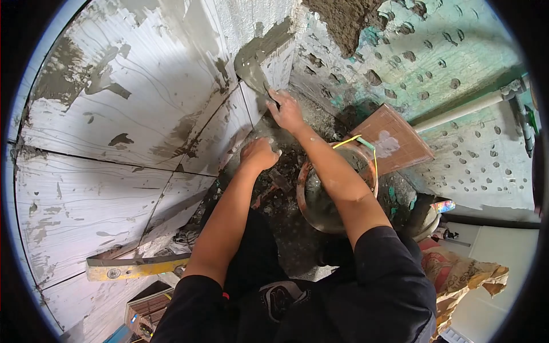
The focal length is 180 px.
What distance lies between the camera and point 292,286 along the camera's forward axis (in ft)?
1.019

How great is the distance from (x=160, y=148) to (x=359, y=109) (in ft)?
2.039

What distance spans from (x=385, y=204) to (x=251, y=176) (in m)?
0.720

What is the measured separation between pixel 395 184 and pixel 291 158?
21.89 inches

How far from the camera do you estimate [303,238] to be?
719mm

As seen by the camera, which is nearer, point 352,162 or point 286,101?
point 286,101

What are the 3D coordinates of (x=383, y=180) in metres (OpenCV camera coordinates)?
(0.524, 0.032, 0.738)

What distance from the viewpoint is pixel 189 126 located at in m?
0.309

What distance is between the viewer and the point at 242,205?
34.3 cm

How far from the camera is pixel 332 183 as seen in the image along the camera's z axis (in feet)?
1.189

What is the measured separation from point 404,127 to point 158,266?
76.4 cm

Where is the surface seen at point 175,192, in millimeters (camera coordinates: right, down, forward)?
(-271, 50, 421)

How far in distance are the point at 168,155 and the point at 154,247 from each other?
47.4 centimetres

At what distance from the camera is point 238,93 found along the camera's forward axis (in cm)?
40.1

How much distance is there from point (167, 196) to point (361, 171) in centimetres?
62.6

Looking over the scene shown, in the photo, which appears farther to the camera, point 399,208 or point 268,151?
point 399,208

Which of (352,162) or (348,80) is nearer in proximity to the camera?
(348,80)

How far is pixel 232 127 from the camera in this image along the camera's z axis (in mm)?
523

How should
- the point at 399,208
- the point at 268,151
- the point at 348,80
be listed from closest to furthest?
the point at 268,151
the point at 348,80
the point at 399,208

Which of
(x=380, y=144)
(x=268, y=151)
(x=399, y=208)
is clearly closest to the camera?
(x=268, y=151)

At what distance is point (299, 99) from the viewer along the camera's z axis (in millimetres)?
749

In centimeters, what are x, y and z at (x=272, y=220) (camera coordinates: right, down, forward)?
(-1.5, 19.3, 71.4)

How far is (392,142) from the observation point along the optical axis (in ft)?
1.630
